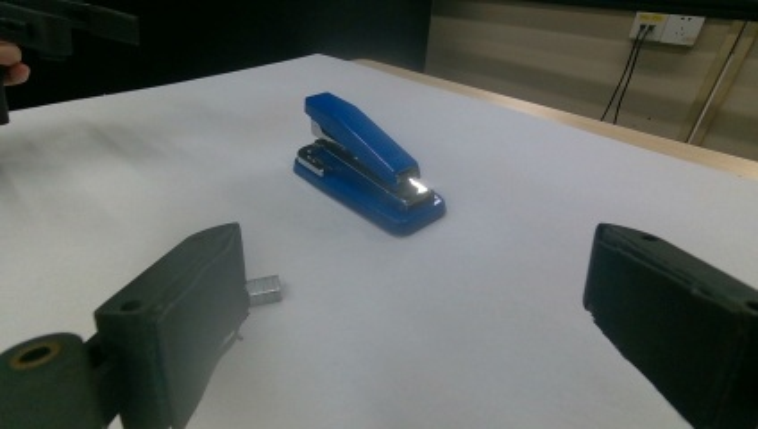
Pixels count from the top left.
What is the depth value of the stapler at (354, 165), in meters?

It's about 0.285 meters away.

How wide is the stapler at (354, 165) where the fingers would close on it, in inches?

2.2 inches, roughly.

